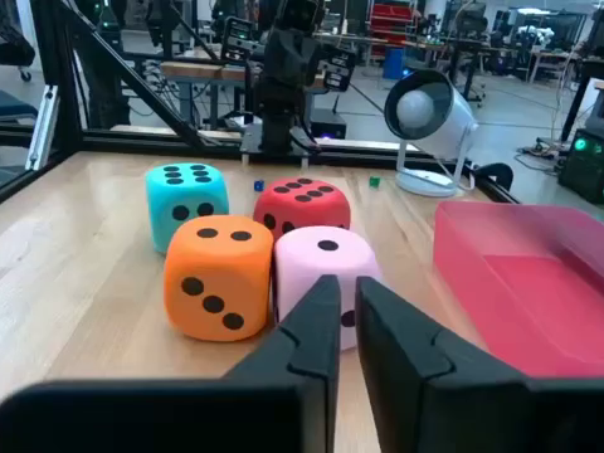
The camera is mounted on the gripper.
[request] If you measured straight from the spot at pixel [569, 117] to the spot at pixel [171, 20] with a ruler, what would you get? In centimetres, please.
[reply] 376.1 centimetres
[request] I want to know how far the spot at pixel [569, 117] is from the camera. In centimetres, please.
[reply] 388.7 centimetres
[request] Of the spot at pixel [171, 20] and the spot at pixel [219, 282], which has the smaller depth?
[reply] the spot at pixel [219, 282]
[request] How far into the scene is the spot at pixel [514, 125], counting from the camera? In centimetres, please.
[reply] 485.6 centimetres
[request] Quick one: the spot at pixel [537, 247] or the spot at pixel [297, 234], which is farther out from the camera?
[reply] the spot at pixel [537, 247]
[request] What distance is the spot at pixel [71, 277] from the camera at? In centimetres, please.
[reply] 39.6 centimetres
[request] Please compute the straight-line distance between the spot at pixel [71, 277] and the spot at pixel [219, 282]. In centimetres, please.
[reply] 18.5 centimetres
